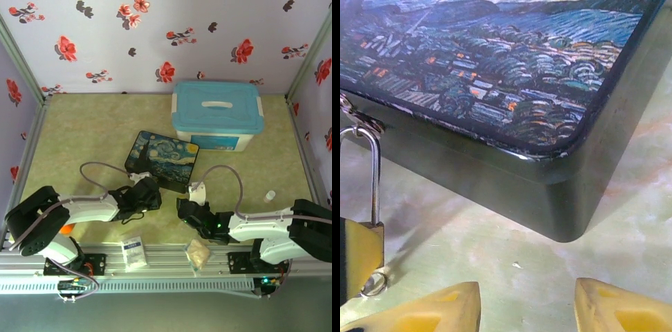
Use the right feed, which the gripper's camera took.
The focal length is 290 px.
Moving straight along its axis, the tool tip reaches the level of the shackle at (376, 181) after 7.9 centimeters.
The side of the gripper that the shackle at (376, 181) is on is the left.
